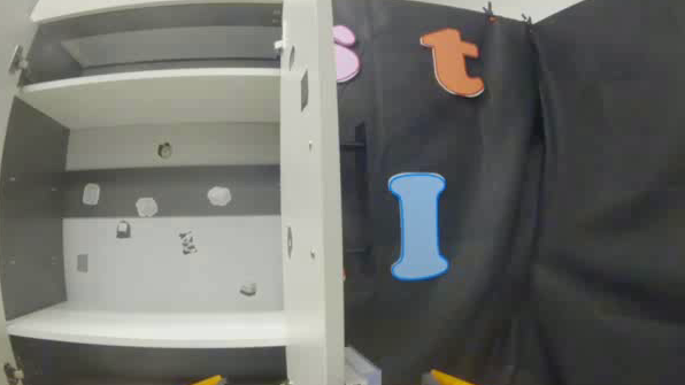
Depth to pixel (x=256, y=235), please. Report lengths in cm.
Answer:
Around 74cm
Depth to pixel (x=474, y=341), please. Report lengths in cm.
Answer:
Around 91cm
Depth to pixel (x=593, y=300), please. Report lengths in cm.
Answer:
Around 75cm
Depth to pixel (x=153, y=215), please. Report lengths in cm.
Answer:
Around 69cm
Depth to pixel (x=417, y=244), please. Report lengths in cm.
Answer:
Around 92cm
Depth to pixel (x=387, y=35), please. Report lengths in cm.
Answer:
Around 102cm
